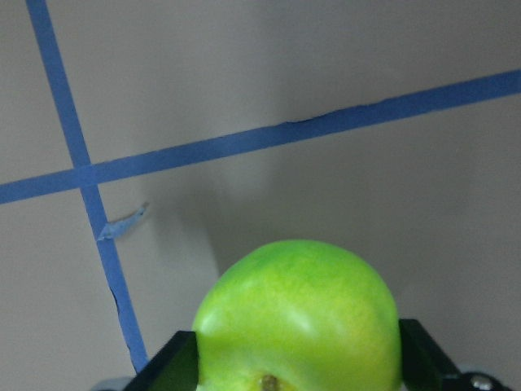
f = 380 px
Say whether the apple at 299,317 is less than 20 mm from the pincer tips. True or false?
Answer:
false
